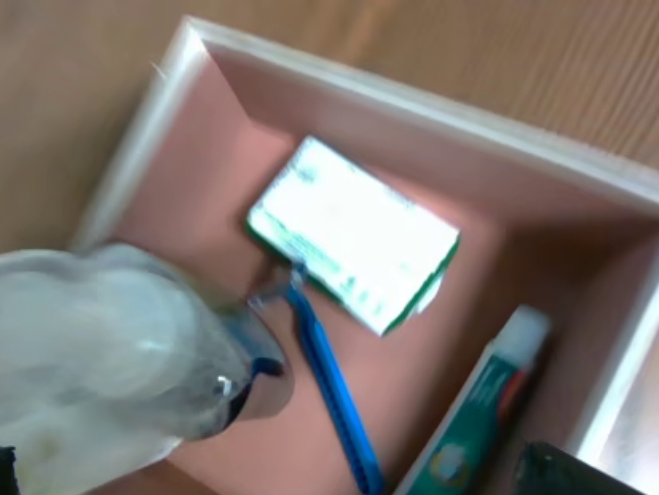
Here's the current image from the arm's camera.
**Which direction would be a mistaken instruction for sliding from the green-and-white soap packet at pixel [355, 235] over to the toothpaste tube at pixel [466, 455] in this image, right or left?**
left

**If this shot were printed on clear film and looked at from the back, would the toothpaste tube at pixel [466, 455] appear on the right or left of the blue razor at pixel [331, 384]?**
left

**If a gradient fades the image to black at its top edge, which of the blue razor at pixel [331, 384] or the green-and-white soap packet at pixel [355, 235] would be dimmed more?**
the green-and-white soap packet

